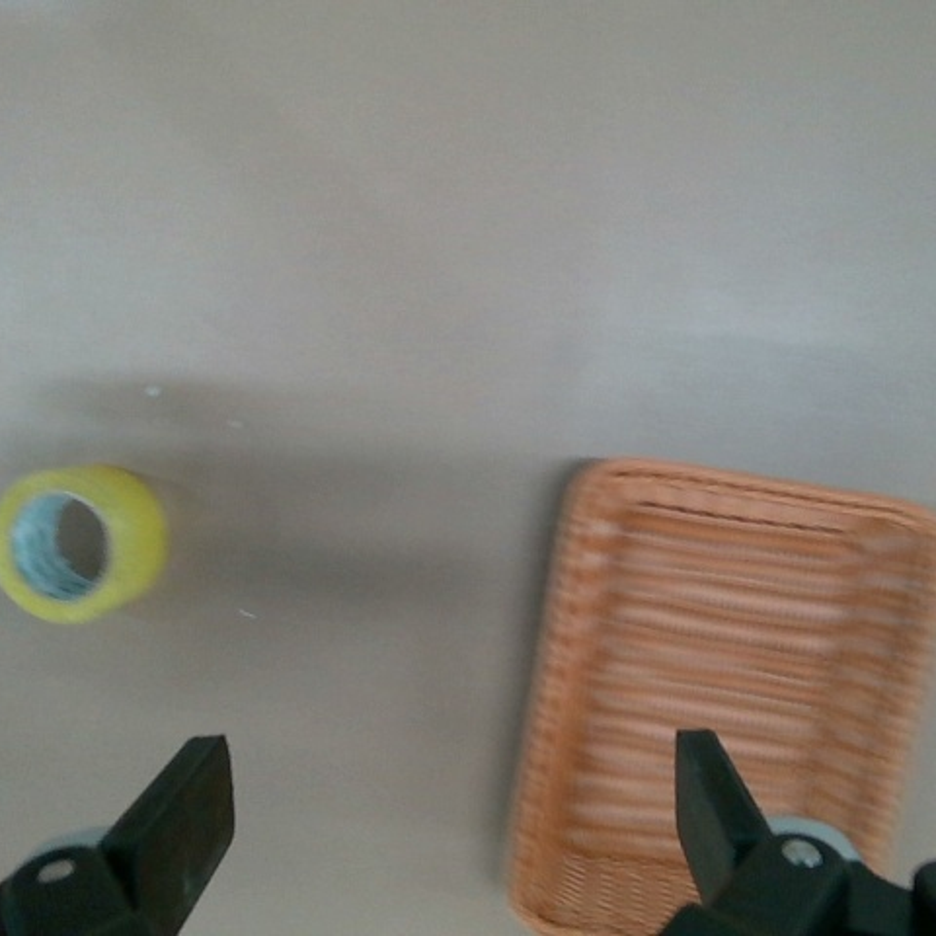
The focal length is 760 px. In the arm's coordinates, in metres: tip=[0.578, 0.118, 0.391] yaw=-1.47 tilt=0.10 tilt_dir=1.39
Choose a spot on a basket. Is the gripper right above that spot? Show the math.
Basket: at (732, 683)
Where the gripper would land: (533, 504)
Error right in the picture ~ 0.145 m
Error up in the picture ~ -0.131 m
Picture right, in the arm's axes = (cos(yaw), sin(yaw)) = (cos(-1.47), sin(-1.47)) = (0.101, -0.995)
Picture up, in the arm's axes = (-sin(yaw), cos(yaw)) = (0.995, 0.101)
Move = error right * picture right + error up * picture up = 0.145 * (0.101, -0.995) + (-0.131) * (0.995, 0.101) = (-0.116, -0.158) m
Goal = tip + move = (0.578, 0.118) + (-0.116, -0.158) = (0.462, -0.040) m
Length of the move = sqrt((-0.116)**2 + (-0.158)**2) = 0.196 m
Lined up (within 0.02 m)? 0.196 >= 0.02, so no
